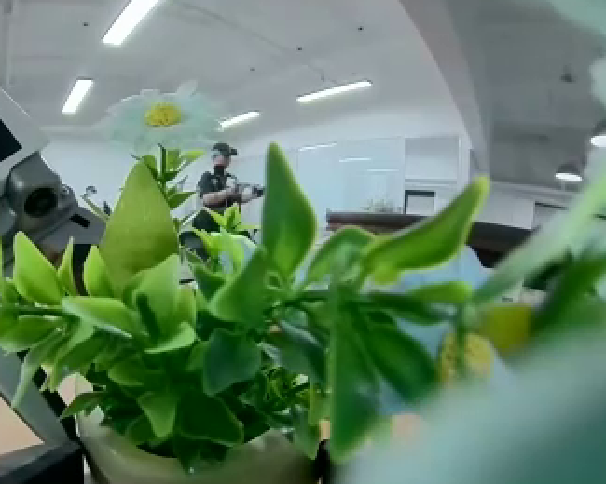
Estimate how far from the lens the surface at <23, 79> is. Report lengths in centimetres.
291.3cm
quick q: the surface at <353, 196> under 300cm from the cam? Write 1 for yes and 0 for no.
0
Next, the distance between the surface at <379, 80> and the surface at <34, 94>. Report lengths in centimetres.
571.9cm
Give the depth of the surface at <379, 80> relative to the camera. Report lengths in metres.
4.812m
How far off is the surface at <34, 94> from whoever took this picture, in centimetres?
325.8cm
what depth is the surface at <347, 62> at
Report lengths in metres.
4.591m
